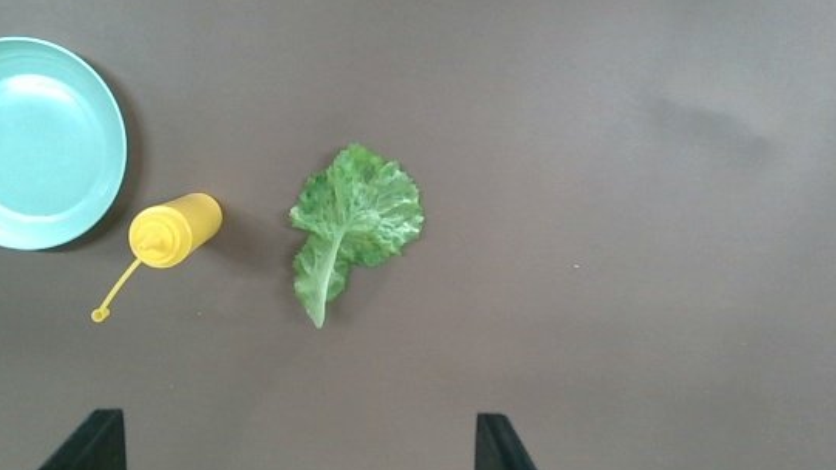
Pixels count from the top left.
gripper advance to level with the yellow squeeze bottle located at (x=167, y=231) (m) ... 0.28
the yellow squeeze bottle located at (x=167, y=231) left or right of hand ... left
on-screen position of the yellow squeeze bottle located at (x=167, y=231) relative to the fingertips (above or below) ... above
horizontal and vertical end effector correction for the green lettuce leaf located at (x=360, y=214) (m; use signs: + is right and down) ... +0.03, -0.01
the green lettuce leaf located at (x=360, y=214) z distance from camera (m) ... 0.57
